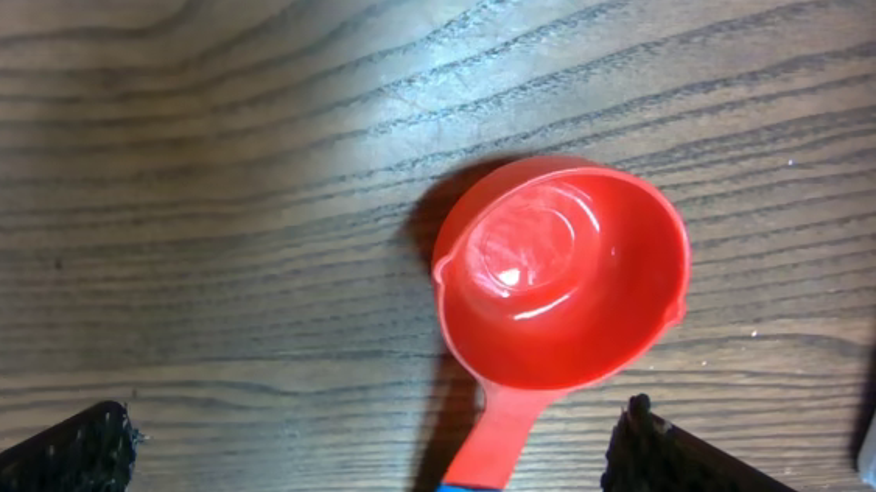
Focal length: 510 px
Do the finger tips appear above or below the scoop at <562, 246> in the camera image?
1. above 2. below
2.
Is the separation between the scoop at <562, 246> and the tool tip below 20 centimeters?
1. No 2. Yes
2.
